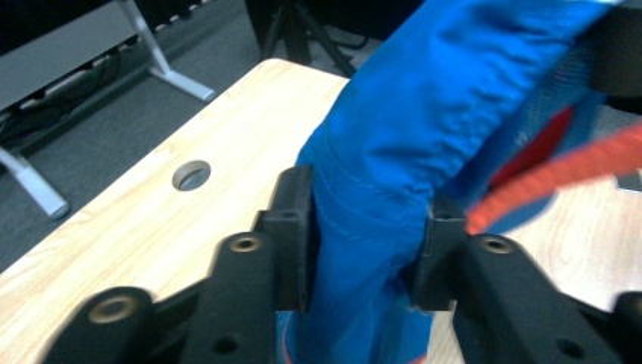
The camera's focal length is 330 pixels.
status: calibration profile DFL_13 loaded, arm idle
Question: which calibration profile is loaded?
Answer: DFL_13

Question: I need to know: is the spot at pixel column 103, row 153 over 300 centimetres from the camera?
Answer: no

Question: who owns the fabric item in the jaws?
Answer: can't tell from the photo

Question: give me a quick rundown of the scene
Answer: A black gripper is pinching a piece of blue fabric with red-orange parts above a light wood tabletop. The tabletop has a round hole in it. Behind it there's dark carpet, some metal legs and cables on the floor.

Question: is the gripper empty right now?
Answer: No, it's holding blue fabric.

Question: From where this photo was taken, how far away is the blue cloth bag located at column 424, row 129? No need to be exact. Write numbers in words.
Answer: seven centimetres

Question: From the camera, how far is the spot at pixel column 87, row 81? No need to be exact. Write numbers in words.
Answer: one hundred seventy-three centimetres

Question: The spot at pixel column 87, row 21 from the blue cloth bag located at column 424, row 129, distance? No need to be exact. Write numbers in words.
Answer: one hundred seventy-two centimetres

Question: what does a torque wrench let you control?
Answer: how tightly a fastener is turned

